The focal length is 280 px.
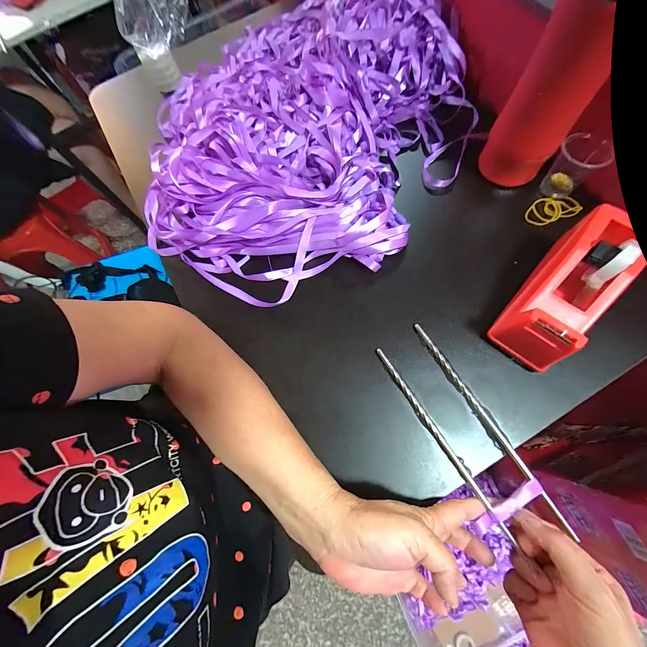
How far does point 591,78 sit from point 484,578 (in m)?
0.805

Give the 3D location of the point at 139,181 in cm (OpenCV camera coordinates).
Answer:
(-50.8, -39.1, 78.5)

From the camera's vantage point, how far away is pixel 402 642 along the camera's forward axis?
0.821 meters

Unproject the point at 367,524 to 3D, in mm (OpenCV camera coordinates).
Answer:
(32, 146, 207)

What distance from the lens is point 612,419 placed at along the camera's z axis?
1.752ft

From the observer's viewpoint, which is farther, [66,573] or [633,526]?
[633,526]

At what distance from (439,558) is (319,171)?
41.1 centimetres

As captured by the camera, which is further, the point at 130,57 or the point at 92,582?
the point at 130,57

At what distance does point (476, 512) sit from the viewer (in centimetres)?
24.9

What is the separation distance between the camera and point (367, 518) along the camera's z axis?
0.687ft

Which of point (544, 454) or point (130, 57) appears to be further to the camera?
point (130, 57)

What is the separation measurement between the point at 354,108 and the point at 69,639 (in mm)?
540

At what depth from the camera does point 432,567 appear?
0.200m

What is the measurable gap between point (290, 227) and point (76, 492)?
29.7cm

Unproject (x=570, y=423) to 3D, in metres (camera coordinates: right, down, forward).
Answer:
(0.513, 0.208, 0.591)

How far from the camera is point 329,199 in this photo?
0.350 m

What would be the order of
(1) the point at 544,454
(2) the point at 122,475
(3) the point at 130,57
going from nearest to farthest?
(2) the point at 122,475 < (1) the point at 544,454 < (3) the point at 130,57

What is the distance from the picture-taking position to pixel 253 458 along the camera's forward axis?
0.234m

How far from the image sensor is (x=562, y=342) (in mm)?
233

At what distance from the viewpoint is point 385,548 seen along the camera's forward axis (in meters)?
0.201

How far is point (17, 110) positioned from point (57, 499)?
4.126 feet

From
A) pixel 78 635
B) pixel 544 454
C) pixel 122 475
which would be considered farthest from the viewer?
pixel 544 454

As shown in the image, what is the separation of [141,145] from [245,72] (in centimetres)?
39.6
